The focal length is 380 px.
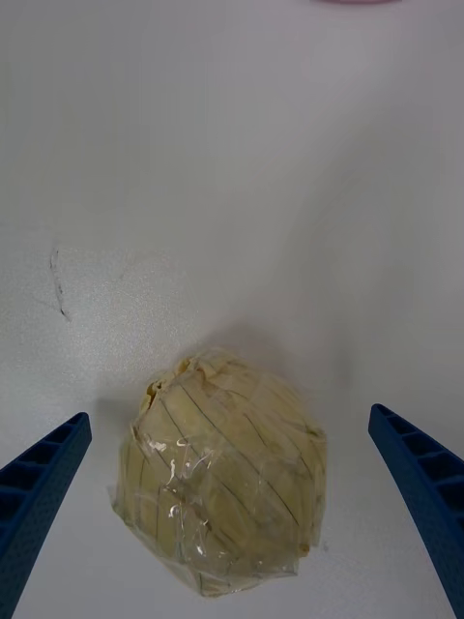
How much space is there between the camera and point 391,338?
149 millimetres

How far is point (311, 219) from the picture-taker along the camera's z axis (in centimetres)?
14.4

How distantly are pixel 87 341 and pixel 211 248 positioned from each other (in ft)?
0.20

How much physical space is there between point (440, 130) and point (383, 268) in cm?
5.6

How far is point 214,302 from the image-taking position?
14.6cm

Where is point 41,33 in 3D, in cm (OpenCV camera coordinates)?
(-6.7, -10.1, 13.5)

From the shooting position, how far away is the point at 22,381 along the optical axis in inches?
5.78

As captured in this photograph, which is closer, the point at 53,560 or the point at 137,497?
the point at 137,497

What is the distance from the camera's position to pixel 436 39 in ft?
0.46

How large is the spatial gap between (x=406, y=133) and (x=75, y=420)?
6.32 inches

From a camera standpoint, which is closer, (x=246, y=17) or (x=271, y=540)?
(x=271, y=540)

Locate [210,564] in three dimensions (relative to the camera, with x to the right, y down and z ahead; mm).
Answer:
(-4, 62, 93)

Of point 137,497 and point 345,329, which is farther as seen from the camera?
point 345,329

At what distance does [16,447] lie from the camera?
0.15 meters

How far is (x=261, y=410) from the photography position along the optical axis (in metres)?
0.10

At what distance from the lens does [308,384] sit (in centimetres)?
15.0

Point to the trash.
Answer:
(222, 474)

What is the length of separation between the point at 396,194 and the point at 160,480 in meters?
0.13
